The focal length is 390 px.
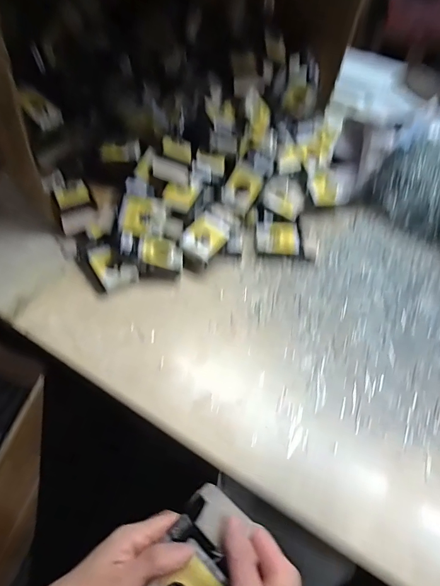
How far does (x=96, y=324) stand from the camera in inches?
19.28

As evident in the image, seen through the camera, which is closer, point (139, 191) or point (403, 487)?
point (403, 487)

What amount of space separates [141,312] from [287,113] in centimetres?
49.1

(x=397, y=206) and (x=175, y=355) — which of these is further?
(x=397, y=206)

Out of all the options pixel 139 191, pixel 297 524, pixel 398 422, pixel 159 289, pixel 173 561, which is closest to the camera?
pixel 173 561

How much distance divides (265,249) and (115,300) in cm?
22.9

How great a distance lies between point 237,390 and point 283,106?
21.78 inches

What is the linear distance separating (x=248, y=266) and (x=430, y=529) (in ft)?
1.216

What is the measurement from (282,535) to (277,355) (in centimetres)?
19.1

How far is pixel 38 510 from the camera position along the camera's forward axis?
55.9 cm

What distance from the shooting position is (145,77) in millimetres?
654

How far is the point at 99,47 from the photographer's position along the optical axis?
0.656 metres

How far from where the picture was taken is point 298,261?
0.583 metres

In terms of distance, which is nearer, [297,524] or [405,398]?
[297,524]

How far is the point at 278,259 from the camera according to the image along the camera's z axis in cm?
58.2

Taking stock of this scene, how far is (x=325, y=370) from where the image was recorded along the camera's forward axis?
0.477 metres

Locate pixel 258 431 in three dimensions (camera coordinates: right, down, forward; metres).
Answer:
(0.042, 0.152, 0.424)

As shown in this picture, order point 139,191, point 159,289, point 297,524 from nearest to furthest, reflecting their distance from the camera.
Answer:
point 297,524, point 159,289, point 139,191

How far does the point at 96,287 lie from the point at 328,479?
1.191ft

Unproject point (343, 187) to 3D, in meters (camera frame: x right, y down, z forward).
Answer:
(0.216, -0.185, 0.678)

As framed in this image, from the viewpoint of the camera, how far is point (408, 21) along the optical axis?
192.4 cm

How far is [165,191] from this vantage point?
23.04 inches

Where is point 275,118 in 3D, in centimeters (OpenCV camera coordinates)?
(10.4, -32.8, 72.9)
